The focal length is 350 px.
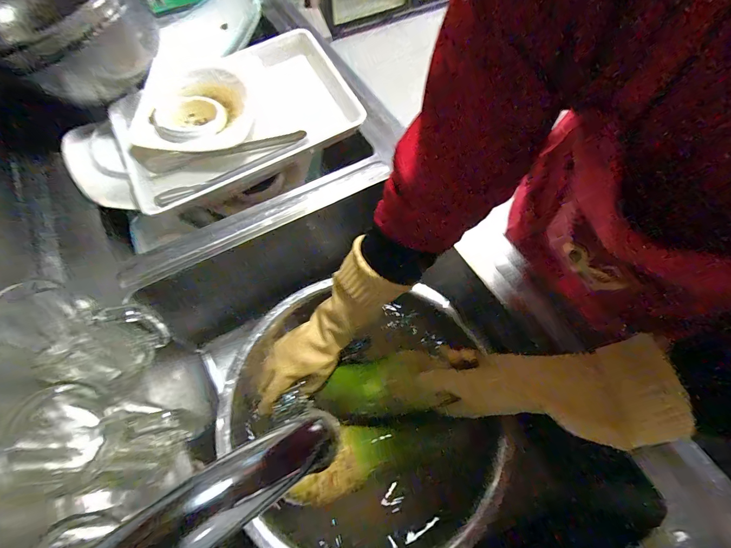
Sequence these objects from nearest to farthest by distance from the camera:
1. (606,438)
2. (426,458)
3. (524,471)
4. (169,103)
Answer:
1. (606,438)
2. (524,471)
3. (426,458)
4. (169,103)

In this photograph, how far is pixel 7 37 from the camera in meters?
0.539

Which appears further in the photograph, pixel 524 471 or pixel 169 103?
pixel 169 103

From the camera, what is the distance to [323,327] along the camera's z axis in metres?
0.473

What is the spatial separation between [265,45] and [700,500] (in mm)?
805

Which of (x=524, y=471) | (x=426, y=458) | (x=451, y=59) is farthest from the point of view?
(x=426, y=458)

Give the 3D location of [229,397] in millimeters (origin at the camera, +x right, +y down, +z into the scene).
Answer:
(-183, 166, 469)

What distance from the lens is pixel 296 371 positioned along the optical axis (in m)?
0.477

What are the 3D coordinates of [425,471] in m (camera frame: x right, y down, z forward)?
(0.081, 0.265, 0.467)

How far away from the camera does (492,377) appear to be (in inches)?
15.33

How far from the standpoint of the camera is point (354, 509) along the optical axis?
0.450 m

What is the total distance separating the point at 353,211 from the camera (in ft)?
1.783

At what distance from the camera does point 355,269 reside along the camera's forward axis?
408 mm

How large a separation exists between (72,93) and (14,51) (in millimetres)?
73

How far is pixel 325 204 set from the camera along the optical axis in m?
0.509

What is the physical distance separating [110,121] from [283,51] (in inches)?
11.71

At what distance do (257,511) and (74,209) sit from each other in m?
0.573

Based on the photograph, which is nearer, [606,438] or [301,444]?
[606,438]

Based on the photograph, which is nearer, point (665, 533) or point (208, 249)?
point (665, 533)

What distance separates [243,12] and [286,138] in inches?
14.24

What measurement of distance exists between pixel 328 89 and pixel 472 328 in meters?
0.499

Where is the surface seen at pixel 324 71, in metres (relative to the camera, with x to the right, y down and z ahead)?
(-0.076, -0.376, 0.650)

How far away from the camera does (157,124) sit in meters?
0.515
